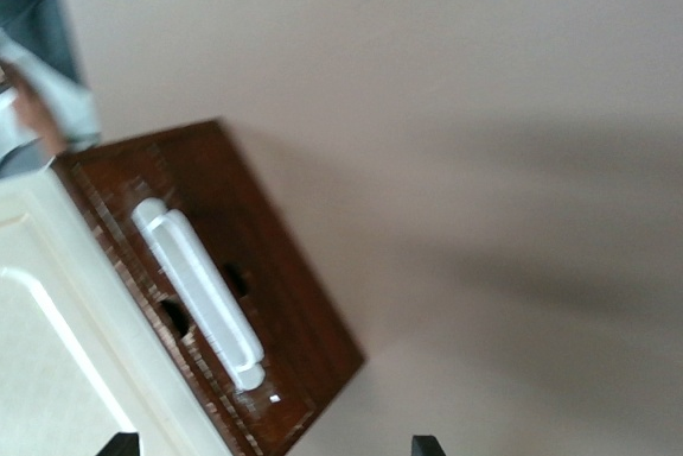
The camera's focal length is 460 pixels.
At full length, the handle measures close to 8.4 in.
Edge to edge, the handle spans 1.7 in.
The handle lies at roughly 17.4 in from the camera.
